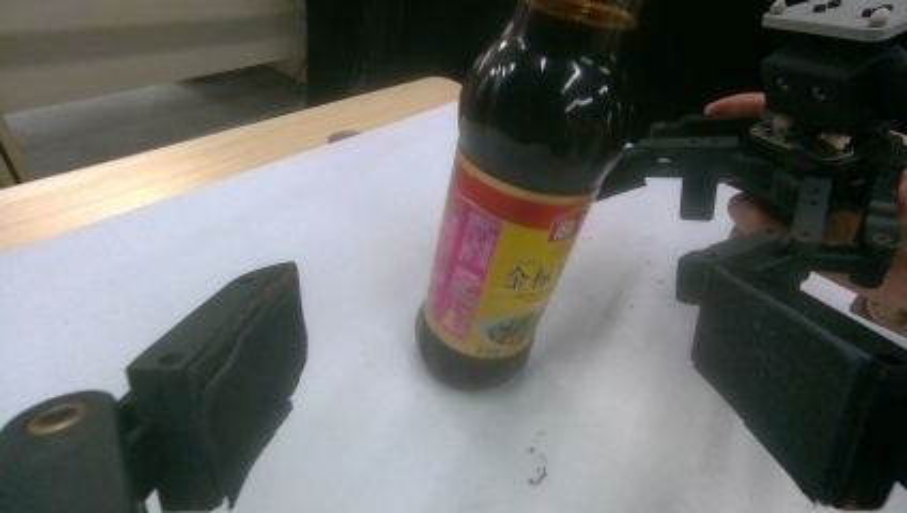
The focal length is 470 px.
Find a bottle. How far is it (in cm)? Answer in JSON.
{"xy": [546, 110], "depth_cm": 15.1}
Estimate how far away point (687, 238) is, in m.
0.416
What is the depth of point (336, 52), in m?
1.483
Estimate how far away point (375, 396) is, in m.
0.239
